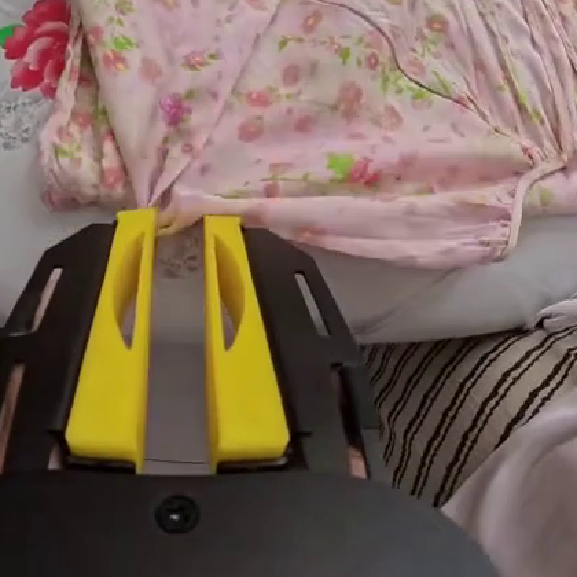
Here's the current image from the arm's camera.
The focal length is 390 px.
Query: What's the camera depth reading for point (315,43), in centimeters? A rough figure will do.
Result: 20 cm
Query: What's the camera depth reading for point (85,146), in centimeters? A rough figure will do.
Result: 17 cm
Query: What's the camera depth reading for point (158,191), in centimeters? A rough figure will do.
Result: 18 cm
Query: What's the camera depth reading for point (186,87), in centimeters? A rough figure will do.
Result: 19 cm
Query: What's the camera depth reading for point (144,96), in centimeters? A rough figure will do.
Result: 17 cm
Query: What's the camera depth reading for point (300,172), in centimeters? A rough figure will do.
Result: 21 cm
